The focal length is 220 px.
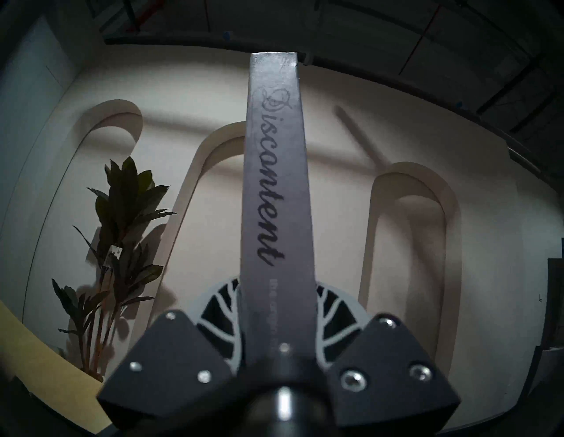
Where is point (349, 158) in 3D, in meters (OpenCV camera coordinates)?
(0.524, -0.454, 1.568)

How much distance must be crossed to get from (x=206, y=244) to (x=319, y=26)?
347.5 cm

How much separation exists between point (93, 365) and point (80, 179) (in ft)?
4.854

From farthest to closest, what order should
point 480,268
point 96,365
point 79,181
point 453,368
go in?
point 79,181, point 480,268, point 453,368, point 96,365

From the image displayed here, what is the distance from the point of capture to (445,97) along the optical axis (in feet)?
6.023

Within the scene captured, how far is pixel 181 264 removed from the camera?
1.471 metres

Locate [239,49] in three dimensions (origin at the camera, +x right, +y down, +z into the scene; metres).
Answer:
(-0.386, -1.654, 1.881)

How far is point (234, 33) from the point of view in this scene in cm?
317.7

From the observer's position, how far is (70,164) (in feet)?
5.312

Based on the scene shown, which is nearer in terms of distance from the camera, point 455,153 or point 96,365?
point 96,365

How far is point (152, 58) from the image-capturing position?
5.817 feet

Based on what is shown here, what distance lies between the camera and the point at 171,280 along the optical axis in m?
1.437

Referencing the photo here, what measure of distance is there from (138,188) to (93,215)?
0.779m

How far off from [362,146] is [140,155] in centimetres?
166.5

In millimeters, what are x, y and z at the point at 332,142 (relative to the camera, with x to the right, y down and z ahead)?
(402, -584, 1597)

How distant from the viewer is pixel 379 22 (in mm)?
2568

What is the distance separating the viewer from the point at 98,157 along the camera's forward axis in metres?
1.649

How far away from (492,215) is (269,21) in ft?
12.795

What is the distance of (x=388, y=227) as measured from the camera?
5.372 feet

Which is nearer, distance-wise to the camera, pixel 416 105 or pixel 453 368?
pixel 453 368

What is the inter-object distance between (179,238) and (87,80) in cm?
196.7

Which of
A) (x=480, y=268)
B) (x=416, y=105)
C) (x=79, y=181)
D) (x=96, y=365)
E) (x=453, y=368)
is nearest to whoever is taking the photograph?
(x=96, y=365)

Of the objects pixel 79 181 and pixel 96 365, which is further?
pixel 79 181
